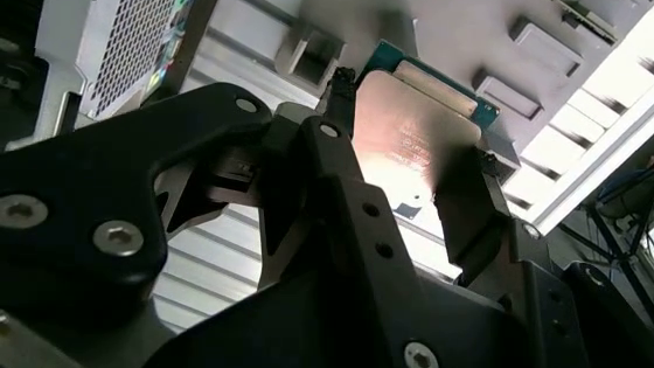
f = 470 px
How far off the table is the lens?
0.353 m

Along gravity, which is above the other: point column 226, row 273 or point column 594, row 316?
Point column 594, row 316

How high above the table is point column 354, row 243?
0.296 m

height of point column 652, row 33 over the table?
0.000 m

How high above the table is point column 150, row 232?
0.303 m

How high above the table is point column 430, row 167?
0.224 m

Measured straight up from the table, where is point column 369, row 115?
0.225 m

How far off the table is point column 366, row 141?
0.225 m

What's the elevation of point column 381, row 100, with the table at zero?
0.225 m

